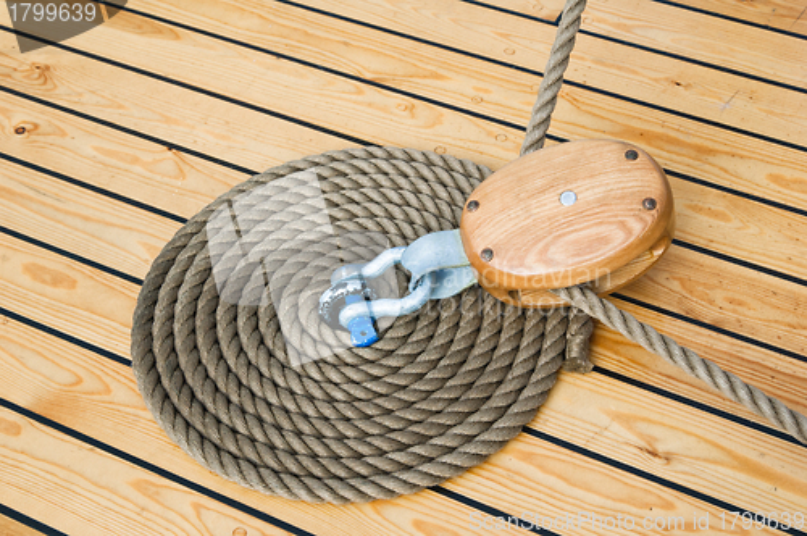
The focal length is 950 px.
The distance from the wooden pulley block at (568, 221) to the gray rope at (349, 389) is 25.6 cm.
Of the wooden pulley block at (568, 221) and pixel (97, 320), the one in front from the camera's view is the wooden pulley block at (568, 221).
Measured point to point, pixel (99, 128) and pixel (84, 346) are 28.2 cm apart.
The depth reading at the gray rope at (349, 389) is 88.6 cm.
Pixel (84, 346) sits 95.9 cm from the camera.
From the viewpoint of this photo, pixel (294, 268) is 94.4 cm away.
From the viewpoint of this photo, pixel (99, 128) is 110.2 cm away.
